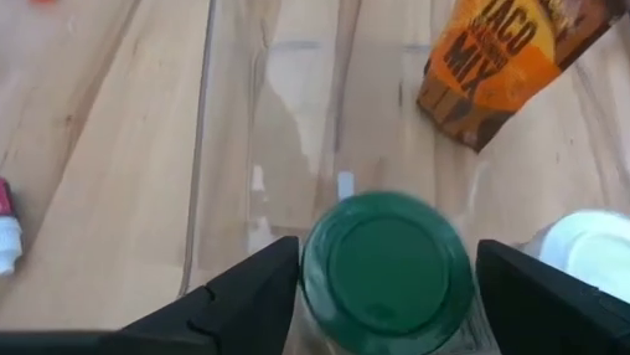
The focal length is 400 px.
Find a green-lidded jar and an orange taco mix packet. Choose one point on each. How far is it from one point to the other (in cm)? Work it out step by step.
Green-lidded jar: at (386, 273), depth: about 9.8 cm
Orange taco mix packet: at (528, 32), depth: about 18.7 cm
Offset in the image plane: about 11.8 cm
Depth offset = 18.7 - 9.8 = 8.9 cm
Total distance = sqrt(offset in the image plane^2 + depth offset^2) = sqrt(11.8^2 + 8.9^2) = 14.8 cm
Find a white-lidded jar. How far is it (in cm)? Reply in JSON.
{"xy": [615, 267], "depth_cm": 11.3}
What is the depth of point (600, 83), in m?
0.303
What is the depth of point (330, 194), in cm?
23.1
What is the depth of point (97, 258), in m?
0.198
